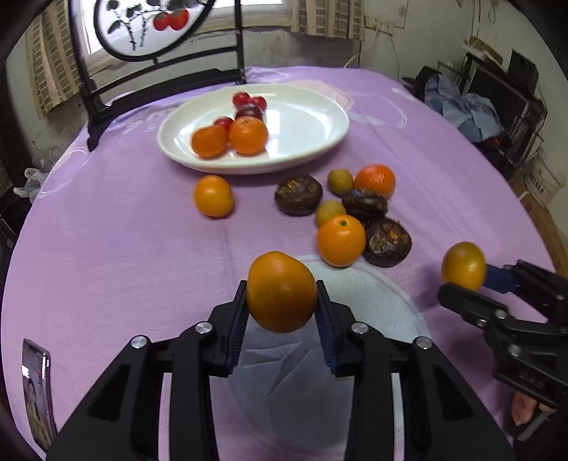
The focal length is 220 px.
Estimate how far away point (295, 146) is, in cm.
24.8
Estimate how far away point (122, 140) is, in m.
0.285
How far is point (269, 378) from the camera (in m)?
0.121
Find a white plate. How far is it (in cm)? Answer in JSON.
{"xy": [306, 122], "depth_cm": 28.6}
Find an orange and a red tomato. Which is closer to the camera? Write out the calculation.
Orange: pixel (280, 285), depth ≈ 9.7 cm
Red tomato: pixel (241, 98), depth ≈ 30.1 cm
Comparison: 9.7 < 30.1
Answer: orange
